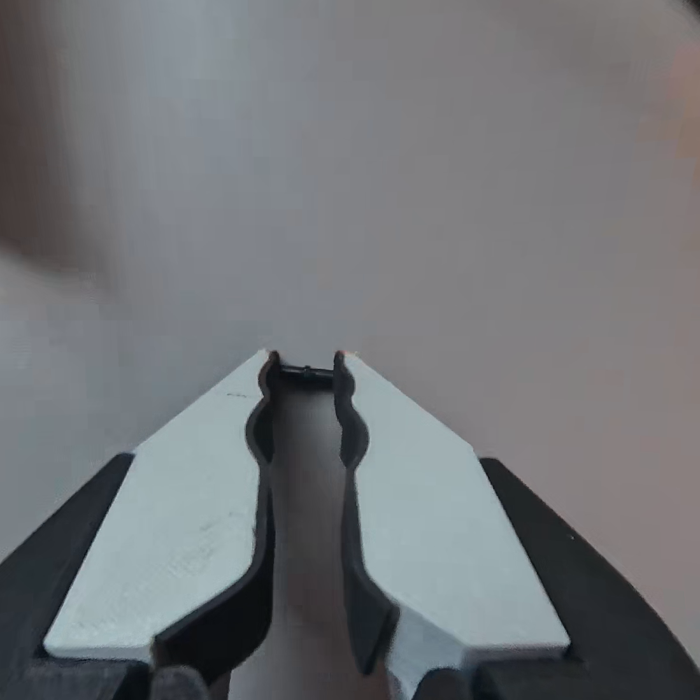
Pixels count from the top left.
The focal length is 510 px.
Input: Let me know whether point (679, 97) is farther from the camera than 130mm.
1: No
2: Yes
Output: 2
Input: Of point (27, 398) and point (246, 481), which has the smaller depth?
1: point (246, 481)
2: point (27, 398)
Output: 1
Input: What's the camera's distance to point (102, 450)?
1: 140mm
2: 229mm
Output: 1
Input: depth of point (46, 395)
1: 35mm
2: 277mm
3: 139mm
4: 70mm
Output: 3
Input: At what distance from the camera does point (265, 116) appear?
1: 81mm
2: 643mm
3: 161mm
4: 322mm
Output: 3
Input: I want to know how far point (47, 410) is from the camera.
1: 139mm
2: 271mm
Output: 1
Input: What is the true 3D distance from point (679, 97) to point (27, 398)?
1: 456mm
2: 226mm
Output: 2
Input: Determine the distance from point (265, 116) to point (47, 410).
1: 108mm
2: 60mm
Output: 1
